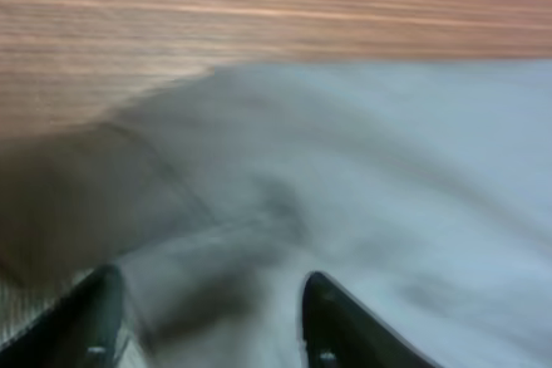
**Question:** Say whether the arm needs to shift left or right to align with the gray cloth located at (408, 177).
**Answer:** right

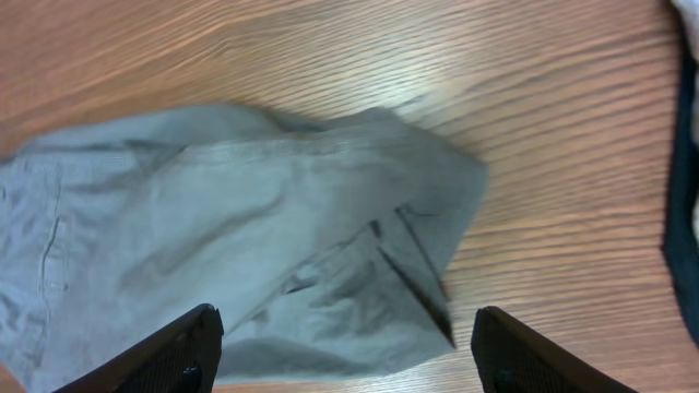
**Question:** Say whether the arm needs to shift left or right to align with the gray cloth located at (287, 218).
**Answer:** left

